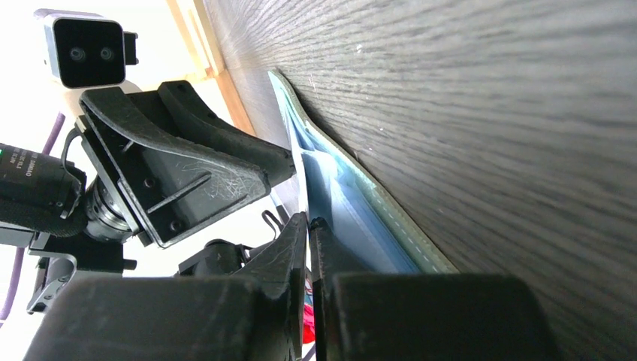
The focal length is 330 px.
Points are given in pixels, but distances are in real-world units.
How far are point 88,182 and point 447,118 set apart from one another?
0.908ft

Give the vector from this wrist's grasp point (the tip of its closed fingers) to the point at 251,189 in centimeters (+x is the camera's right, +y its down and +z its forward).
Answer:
(-2.9, -1.6, 1.5)

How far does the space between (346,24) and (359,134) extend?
0.029m

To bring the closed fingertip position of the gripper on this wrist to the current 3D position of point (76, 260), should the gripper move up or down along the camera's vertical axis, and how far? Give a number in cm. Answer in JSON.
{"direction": "down", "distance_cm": 4.2}

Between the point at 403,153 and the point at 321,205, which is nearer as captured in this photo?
the point at 403,153

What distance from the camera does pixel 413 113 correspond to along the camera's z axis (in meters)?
0.061

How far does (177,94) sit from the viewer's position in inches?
8.74

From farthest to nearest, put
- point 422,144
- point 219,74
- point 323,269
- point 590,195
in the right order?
point 219,74, point 323,269, point 422,144, point 590,195

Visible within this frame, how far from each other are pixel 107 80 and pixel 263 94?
4.14 inches

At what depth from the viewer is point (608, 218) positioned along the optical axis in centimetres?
3.4

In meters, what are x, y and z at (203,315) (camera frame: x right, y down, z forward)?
(-0.011, 0.013, 0.032)

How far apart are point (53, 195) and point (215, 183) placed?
5.61 inches

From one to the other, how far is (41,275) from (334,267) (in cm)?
30.6

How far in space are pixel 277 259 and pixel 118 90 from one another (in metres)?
0.165

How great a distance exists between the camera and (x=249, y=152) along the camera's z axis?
194 millimetres

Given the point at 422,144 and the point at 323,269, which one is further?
the point at 323,269

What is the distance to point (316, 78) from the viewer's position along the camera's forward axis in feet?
0.355

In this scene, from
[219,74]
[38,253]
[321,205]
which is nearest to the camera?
[321,205]

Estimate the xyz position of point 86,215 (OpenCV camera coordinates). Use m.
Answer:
(-0.178, 0.024, 0.251)

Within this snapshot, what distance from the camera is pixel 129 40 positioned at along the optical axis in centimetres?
22.5

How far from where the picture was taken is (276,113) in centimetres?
22.3

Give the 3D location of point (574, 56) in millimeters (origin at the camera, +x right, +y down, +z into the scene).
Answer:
(25, -12, 31)

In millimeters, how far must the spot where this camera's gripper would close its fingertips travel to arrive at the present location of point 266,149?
62

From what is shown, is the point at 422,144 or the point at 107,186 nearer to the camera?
the point at 422,144

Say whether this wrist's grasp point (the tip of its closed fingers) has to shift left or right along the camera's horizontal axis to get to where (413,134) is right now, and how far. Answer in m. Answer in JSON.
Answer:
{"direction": "right", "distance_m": 0.022}

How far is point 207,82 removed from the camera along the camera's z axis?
1.585 feet

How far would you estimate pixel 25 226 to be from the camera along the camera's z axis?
226 mm
